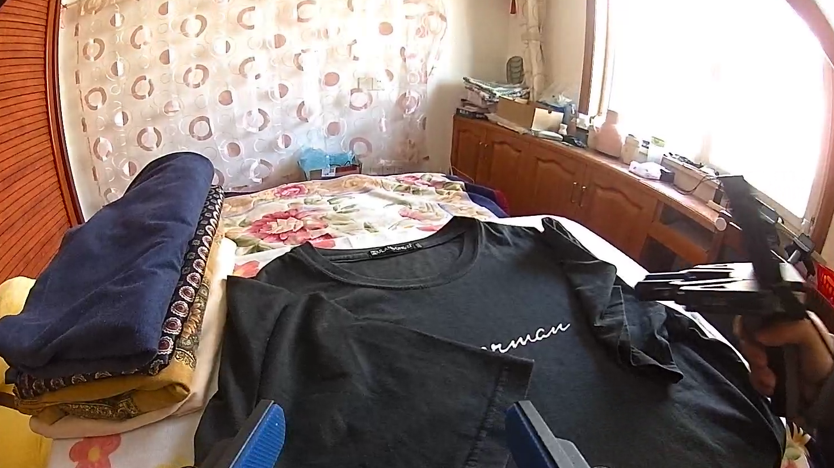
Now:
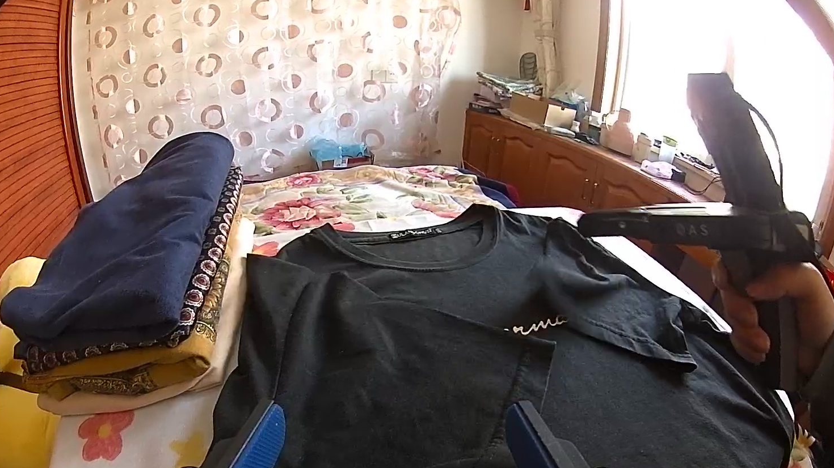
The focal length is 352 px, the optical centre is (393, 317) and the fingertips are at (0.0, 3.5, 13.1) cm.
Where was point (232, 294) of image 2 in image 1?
[212, 318]
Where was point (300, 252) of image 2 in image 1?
[279, 272]
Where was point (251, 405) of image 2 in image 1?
[231, 429]
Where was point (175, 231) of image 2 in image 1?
[153, 259]
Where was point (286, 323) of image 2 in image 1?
[263, 347]
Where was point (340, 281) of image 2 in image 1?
[317, 303]
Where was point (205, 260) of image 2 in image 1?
[183, 286]
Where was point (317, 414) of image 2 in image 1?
[295, 438]
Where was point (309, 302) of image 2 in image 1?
[286, 325]
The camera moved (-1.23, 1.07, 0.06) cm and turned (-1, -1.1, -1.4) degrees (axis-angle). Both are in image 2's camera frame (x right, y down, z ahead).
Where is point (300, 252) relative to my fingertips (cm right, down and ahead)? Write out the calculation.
Same point in image 1: (279, 272)
Lens distortion: too large to triangulate
Depth by eye ≈ 32.4 cm
Right of the camera ≈ -8.9 cm
Down from the camera ≈ -6.3 cm
Offset = (right, down, depth) − fingertips = (-8.9, -6.3, 32.4) − (0.0, 3.5, 13.1) = (-8.9, -9.8, 19.3) cm
Between the fingers? no
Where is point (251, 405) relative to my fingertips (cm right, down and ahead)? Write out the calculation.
Same point in image 1: (231, 429)
Lens distortion: too large to triangulate
Depth by eye ≈ 17.9 cm
Right of the camera ≈ -7.8 cm
Down from the camera ≈ 4.9 cm
Offset = (right, down, depth) − fingertips = (-7.8, 4.9, 17.9) − (0.0, 3.5, 13.1) = (-7.8, 1.4, 4.8) cm
Between the fingers? no
